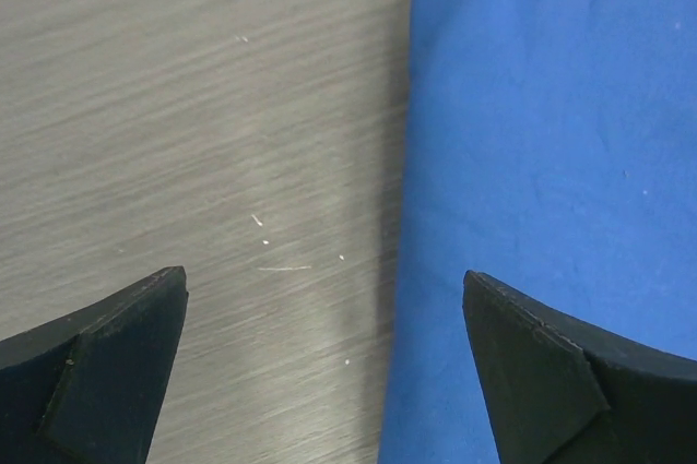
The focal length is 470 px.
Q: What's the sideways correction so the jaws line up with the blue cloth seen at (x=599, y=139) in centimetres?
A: right: 15.9 cm
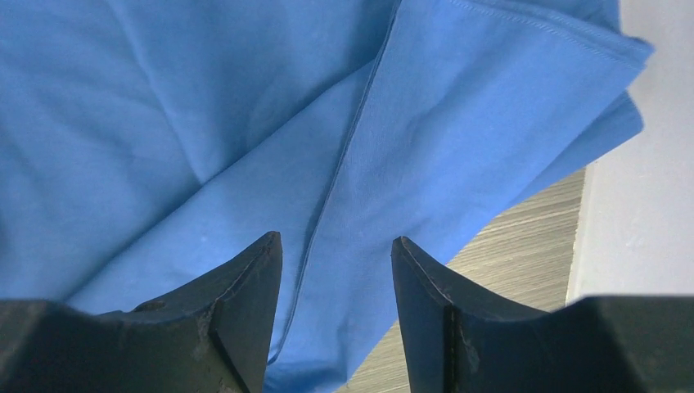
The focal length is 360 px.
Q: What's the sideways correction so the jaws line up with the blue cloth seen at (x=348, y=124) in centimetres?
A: right: 0.6 cm
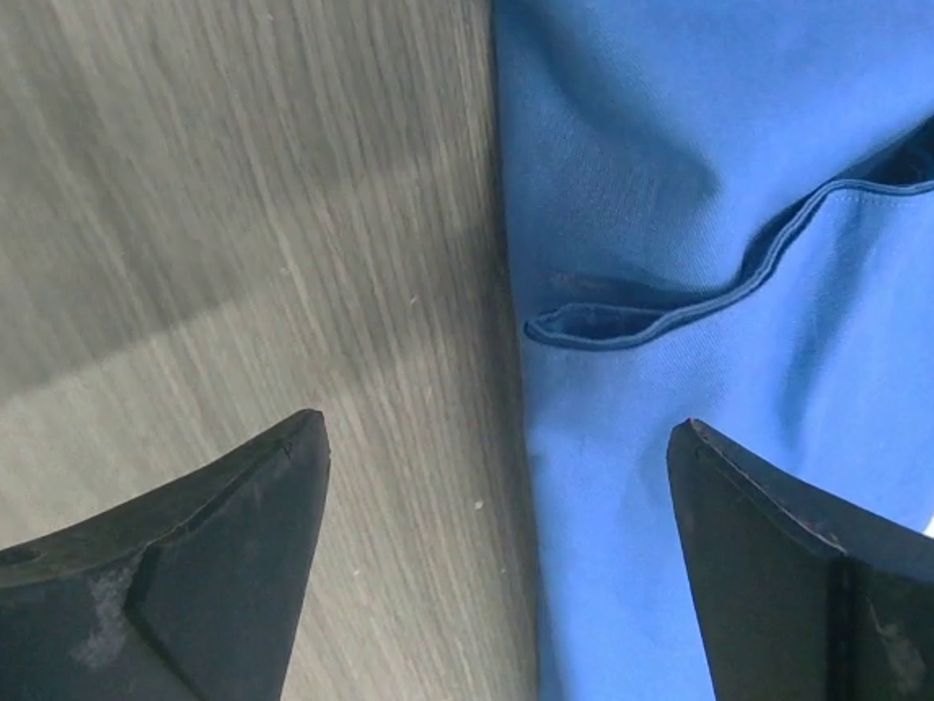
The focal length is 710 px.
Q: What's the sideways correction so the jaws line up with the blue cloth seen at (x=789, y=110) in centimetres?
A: right: 6.9 cm
